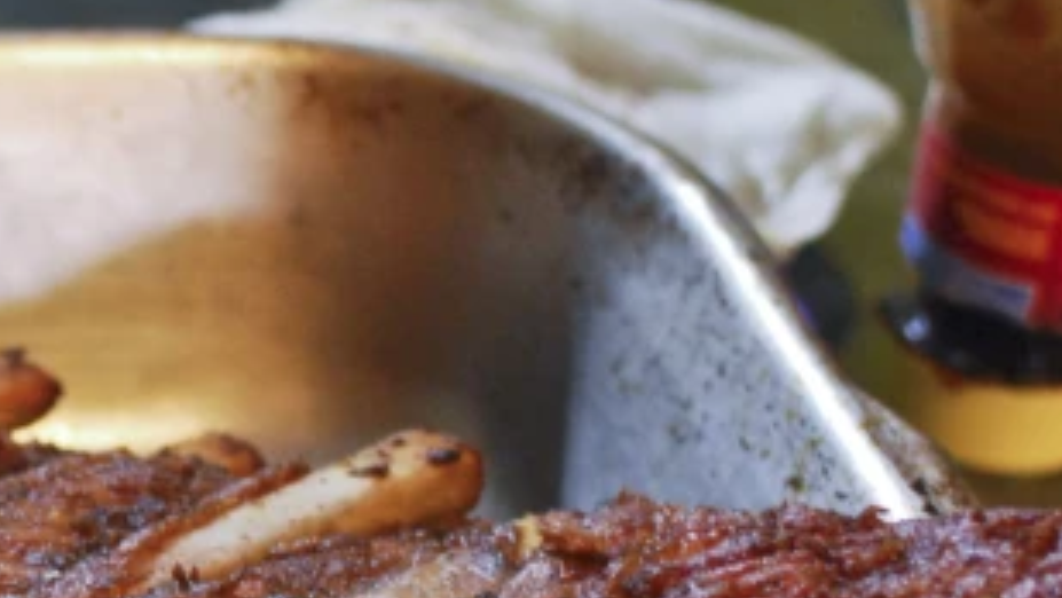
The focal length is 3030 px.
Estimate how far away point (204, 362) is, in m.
0.552
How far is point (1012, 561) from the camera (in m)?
0.363
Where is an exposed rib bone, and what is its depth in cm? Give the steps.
Location: (335, 506)
Edge pixels: (142, 575), (482, 458)
Size in the image = sqrt((482 - 142)**2 + (575 - 458)**2) = 360 px
Actual size ~ 5.0 cm
Distance = focal length * actual size / size in the image = 3030 * 5.0 / 360 = 42.1 cm
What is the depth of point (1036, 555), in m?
0.363
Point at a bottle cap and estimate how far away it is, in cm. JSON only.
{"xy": [1001, 417], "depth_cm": 55.1}
